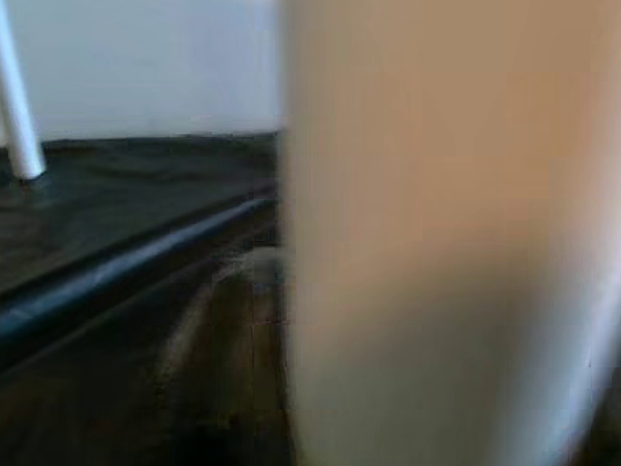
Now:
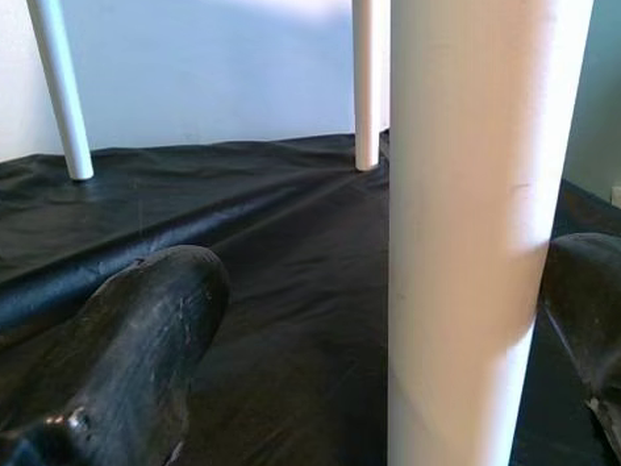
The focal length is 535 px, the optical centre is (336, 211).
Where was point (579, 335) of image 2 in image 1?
on the gripper
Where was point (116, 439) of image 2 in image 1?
on the gripper
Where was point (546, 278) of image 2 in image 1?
on the gripper
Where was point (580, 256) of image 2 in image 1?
on the gripper
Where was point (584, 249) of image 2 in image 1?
on the gripper
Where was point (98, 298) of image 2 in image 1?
on the gripper
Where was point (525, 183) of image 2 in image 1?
moved
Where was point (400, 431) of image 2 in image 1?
out of view
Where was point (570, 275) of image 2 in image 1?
on the gripper
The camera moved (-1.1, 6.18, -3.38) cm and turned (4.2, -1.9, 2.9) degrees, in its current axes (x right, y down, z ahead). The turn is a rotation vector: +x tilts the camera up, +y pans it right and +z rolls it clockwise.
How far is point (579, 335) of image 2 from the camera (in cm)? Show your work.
Match in image 1: it moves with the camera, so can't triangulate
Estimated depth ≈ 8.5 cm
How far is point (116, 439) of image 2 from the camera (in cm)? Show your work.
Match in image 1: it moves with the camera, so can't triangulate
Estimated depth ≈ 6.1 cm
